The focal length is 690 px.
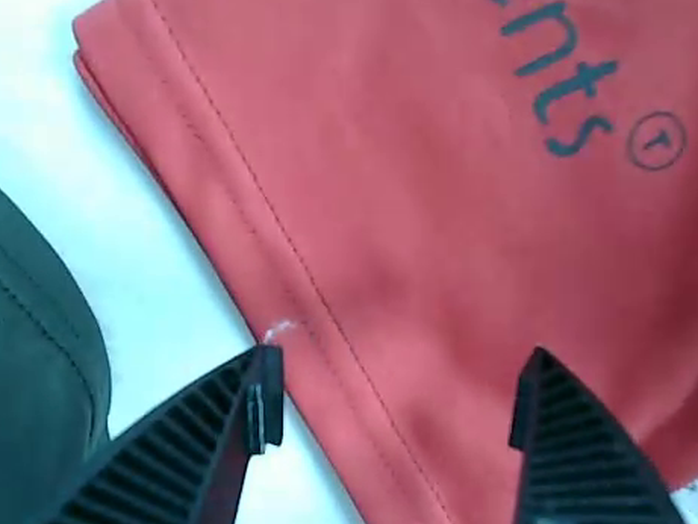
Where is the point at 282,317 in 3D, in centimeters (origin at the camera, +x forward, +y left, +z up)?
(15.1, 1.5, -1.2)

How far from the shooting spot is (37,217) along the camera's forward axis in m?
0.148

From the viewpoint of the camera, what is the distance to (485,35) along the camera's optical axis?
0.139 m

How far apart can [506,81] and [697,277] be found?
2.36 inches

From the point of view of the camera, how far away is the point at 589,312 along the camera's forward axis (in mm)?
156

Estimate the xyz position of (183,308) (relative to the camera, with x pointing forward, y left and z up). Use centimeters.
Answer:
(15.5, 3.8, -1.1)

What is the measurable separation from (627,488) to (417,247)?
71 millimetres

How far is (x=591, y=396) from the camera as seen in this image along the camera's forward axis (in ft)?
0.359

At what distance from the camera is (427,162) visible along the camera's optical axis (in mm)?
146

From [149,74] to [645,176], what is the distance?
10.4 centimetres

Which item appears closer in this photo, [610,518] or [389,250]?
[610,518]

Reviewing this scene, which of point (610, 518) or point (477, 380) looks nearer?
point (610, 518)

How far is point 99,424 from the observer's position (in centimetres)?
14.9

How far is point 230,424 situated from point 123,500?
0.89 inches

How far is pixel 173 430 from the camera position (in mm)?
102

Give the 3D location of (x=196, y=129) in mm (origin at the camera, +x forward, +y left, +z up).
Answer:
(140, 31, 27)

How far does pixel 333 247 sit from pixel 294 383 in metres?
0.033

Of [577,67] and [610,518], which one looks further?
[577,67]

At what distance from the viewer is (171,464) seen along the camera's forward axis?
9.7 cm

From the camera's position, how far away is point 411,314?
154 mm

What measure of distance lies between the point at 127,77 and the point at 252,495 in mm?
103
